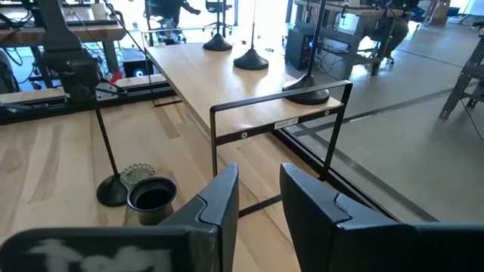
Looking at the black holder seen at (251, 61), how wide is it? Don't use digits.
Answer: fifty-nine millimetres
In terms of depth, which comes first from the camera: the cup seen at (152, 193) or the black holder seen at (251, 61)?
Answer: the cup
